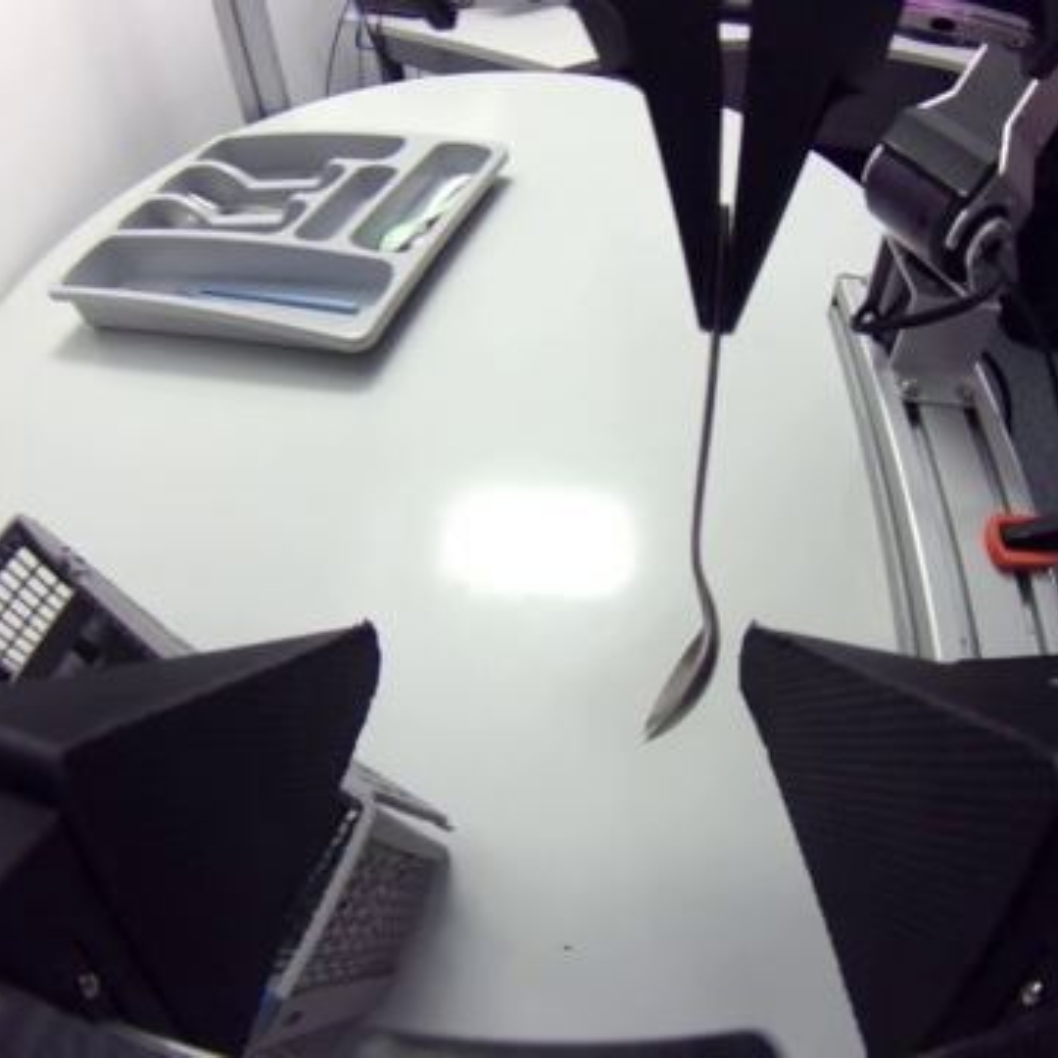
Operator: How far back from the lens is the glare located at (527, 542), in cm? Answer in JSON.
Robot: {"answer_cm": 34.2}
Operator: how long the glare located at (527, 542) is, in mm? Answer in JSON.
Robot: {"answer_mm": 101}
